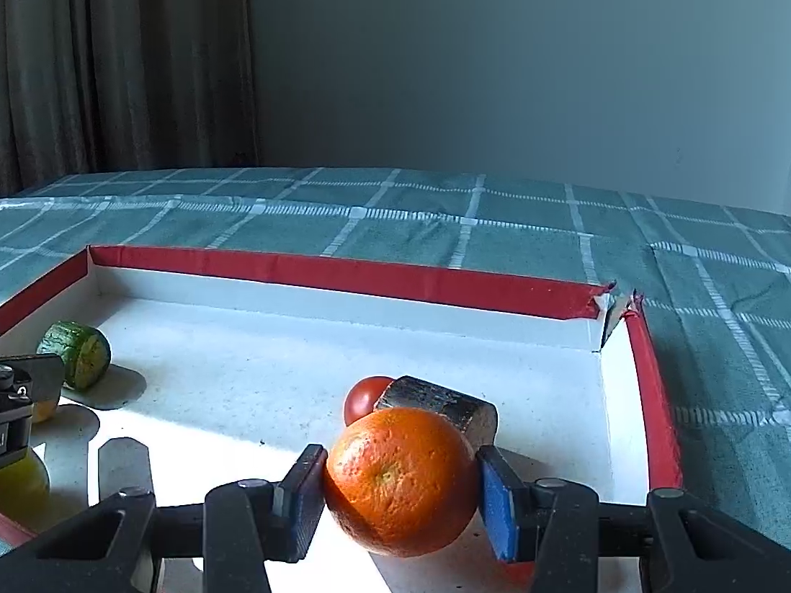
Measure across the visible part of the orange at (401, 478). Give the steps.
True size ≈ 3.6 cm
Edges: (401, 408), (401, 556)
Apparent size = 556 - 408 = 148 px
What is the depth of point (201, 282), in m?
0.296
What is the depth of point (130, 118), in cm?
91.4
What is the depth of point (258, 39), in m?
1.163
